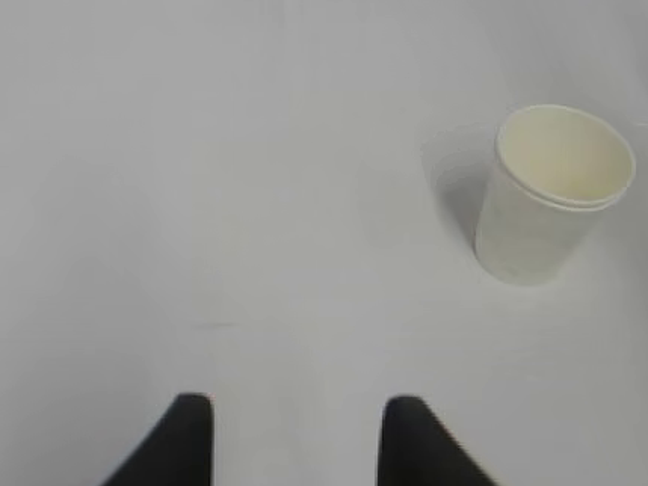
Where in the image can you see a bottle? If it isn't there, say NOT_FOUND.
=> NOT_FOUND
Point to the tabletop, then give the depth in cm. If it isn't there, say NOT_FOUND.
=> 79,124, 49.6 centimetres
